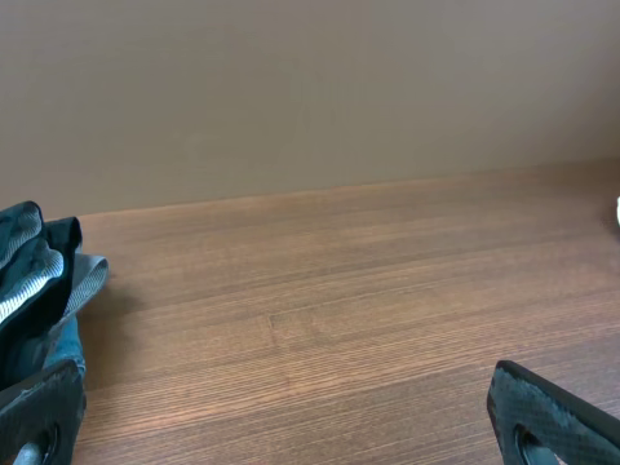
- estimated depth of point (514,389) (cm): 8.7
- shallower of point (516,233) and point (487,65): point (516,233)
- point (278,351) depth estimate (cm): 34.6
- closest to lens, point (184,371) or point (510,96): point (184,371)
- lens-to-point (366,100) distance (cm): 60.2
